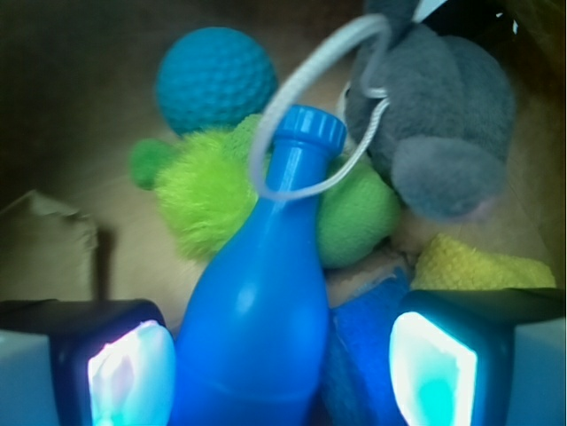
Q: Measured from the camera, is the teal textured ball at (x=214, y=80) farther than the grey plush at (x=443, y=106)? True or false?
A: True.
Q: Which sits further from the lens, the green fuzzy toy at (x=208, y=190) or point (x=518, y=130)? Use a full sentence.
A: In terms of distance to the camera, between point (x=518, y=130) and the green fuzzy toy at (x=208, y=190) the larger belongs to point (x=518, y=130).
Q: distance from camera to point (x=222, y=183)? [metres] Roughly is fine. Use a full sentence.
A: The camera depth at point (x=222, y=183) is 0.07 m.
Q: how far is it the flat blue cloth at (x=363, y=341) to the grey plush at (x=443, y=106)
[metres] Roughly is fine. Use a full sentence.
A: A straight line from the flat blue cloth at (x=363, y=341) to the grey plush at (x=443, y=106) would be 0.06 m long.
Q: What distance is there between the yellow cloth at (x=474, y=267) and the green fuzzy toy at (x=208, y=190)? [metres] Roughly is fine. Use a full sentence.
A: Going straight from the yellow cloth at (x=474, y=267) to the green fuzzy toy at (x=208, y=190) covers 0.08 m.
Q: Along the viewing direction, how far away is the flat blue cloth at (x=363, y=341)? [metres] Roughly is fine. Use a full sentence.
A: The camera depth at the flat blue cloth at (x=363, y=341) is 0.07 m.
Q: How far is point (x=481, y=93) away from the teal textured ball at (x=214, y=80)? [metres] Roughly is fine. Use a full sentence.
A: The Euclidean distance from point (x=481, y=93) to the teal textured ball at (x=214, y=80) measures 0.07 m.
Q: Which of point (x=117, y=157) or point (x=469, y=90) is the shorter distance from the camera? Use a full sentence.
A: In the depth comparison of point (x=117, y=157) and point (x=469, y=90), the closer one is point (x=469, y=90).
